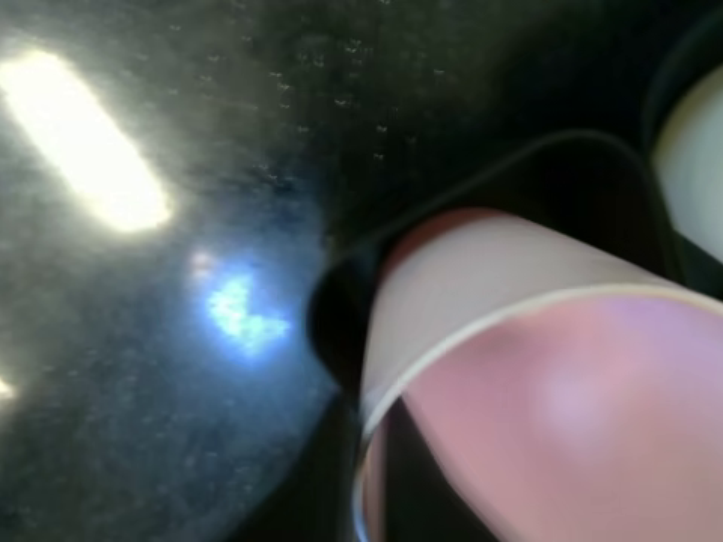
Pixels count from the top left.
distance from camera to the point at (172, 225): 14.2 cm.
nearer of the point at (169, 356) and the point at (172, 89): The point at (172, 89).
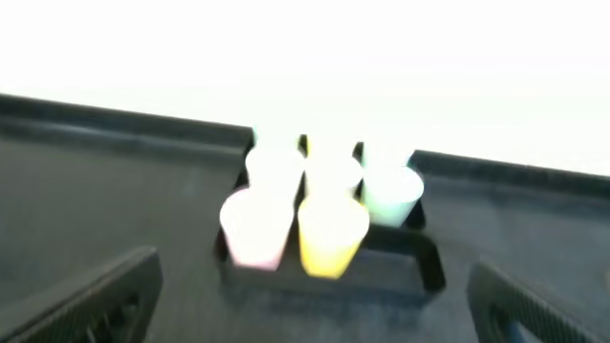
distance from camera to the point at (326, 128): 51.3 cm.
nearer of the point at (420, 332) and the point at (401, 90): The point at (420, 332).
